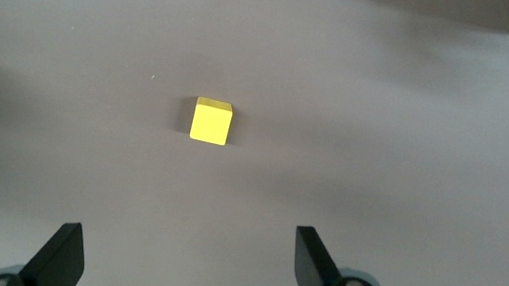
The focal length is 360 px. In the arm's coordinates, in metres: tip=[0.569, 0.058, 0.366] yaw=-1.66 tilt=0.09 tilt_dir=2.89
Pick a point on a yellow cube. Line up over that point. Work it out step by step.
Yellow cube: at (212, 115)
Where the gripper would land: (210, 92)
Gap right in the picture ≈ 0.004 m
Gap up in the picture ≈ -0.023 m
Picture right, in the arm's axes = (cos(yaw), sin(yaw)) = (cos(-1.66), sin(-1.66)) = (-0.089, -0.996)
Picture up, in the arm's axes = (-sin(yaw), cos(yaw)) = (0.996, -0.089)
Move = gap right × picture right + gap up × picture up = 0.004 × (-0.089, -0.996) + (-0.023) × (0.996, -0.089) = (-0.023, -0.002) m
New position = tip + move = (0.569, 0.058) + (-0.023, -0.002) = (0.546, 0.056) m
Length of the move = √((-0.023)² + (-0.002)²) = 0.023 m
Lined up already (within 0.02 m)? 0.023 ≥ 0.02, so no
